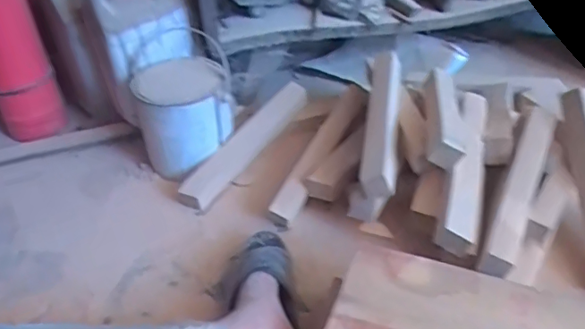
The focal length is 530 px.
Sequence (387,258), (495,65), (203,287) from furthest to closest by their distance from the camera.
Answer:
1. (495,65)
2. (203,287)
3. (387,258)

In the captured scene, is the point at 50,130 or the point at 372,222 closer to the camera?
the point at 372,222

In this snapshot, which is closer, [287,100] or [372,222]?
[372,222]

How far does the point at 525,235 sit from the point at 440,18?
0.53 meters

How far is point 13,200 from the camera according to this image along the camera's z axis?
1007mm

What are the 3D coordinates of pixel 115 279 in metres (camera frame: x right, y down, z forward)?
(-0.302, 0.197, 0.906)

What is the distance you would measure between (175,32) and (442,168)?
1.812 ft

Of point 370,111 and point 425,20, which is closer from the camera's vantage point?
point 370,111

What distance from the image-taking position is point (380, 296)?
0.67m

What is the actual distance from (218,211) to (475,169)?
1.533ft

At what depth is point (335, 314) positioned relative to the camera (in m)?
0.65

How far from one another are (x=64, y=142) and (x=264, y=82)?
44.2 centimetres

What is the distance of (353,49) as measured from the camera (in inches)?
51.53

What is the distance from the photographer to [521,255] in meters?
0.76

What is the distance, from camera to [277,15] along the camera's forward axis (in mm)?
1105

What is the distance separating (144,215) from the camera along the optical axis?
3.222 ft

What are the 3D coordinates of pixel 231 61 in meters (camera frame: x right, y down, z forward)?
(-0.120, -0.203, 1.040)

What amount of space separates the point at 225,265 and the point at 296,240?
0.433ft

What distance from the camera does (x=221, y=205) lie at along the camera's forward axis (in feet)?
3.28

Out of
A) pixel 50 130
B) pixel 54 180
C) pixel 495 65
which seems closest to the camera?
pixel 54 180

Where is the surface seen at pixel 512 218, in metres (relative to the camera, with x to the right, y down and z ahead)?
(0.325, 0.080, 0.780)

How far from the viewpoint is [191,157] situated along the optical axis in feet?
3.32

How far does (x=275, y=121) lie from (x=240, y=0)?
0.786 ft
